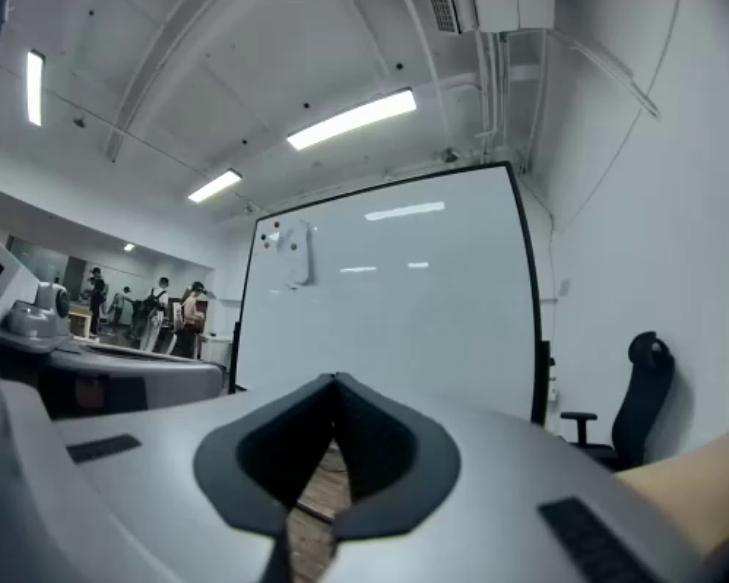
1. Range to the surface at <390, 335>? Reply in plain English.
The depth of the surface at <390, 335> is 2.4 feet.
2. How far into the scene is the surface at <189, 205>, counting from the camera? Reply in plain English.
The surface at <189, 205> lies at roughly 11.1 feet from the camera.
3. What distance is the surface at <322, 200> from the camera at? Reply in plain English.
The depth of the surface at <322, 200> is 3.1 feet.
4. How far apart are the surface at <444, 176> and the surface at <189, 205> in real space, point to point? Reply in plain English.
The distance separating the surface at <444, 176> and the surface at <189, 205> is roughly 15.7 feet.
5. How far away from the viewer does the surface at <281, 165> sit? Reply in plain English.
Relative to the camera, the surface at <281, 165> sits at a depth of 9.3 feet.
